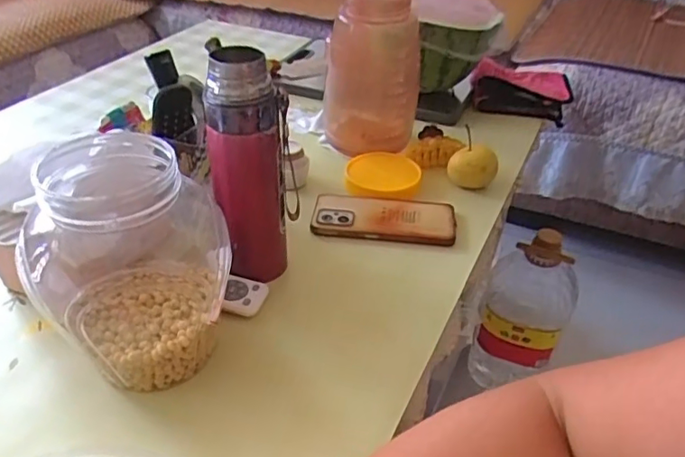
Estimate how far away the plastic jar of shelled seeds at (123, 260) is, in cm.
41.2
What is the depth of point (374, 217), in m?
0.619
